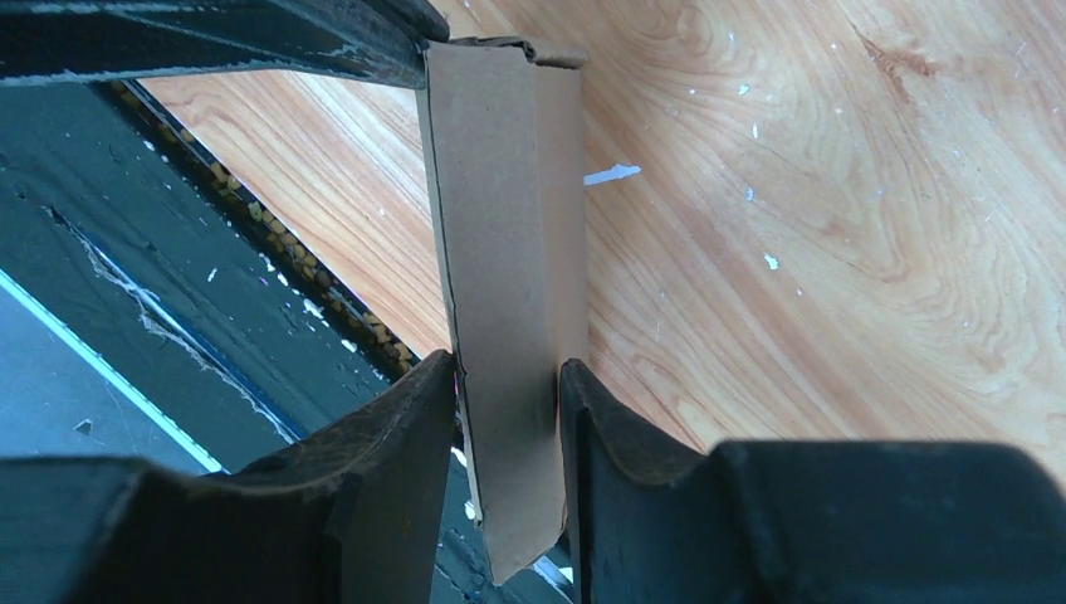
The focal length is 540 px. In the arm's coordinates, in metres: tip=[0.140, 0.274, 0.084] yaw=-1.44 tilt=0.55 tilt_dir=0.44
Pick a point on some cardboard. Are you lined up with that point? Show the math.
Cardboard: pixel (500, 95)
Going straight down, the gripper lands at: (506, 364)
Error right in the image ≈ 0.005 m
Error up in the image ≈ 0.069 m
Image right, in the arm's axes = (cos(yaw), sin(yaw)) = (cos(-1.44), sin(-1.44)) = (0.130, -0.991)
Image up, in the arm's axes = (-sin(yaw), cos(yaw)) = (0.991, 0.130)
Move = error right × image right + error up × image up = 0.005 × (0.130, -0.991) + 0.069 × (0.991, 0.130) = (0.069, 0.004) m
Target = tip + move = (0.140, 0.274) + (0.069, 0.004) = (0.209, 0.278) m
Length of the move = √(0.069² + 0.004²) = 0.069 m
Lined up (within 0.02 m)? 0.069 ≥ 0.02, so no
